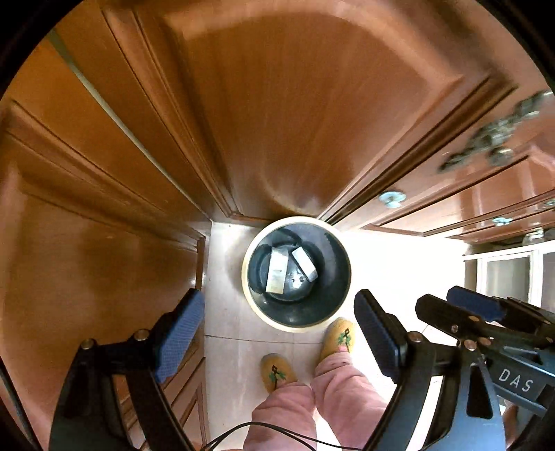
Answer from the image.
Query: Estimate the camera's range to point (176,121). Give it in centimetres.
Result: Approximately 17.0 cm.
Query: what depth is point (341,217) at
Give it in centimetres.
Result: Approximately 42.5 cm.
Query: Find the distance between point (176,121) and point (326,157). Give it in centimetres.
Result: Approximately 16.1 cm.
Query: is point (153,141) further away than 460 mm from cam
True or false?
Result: False.
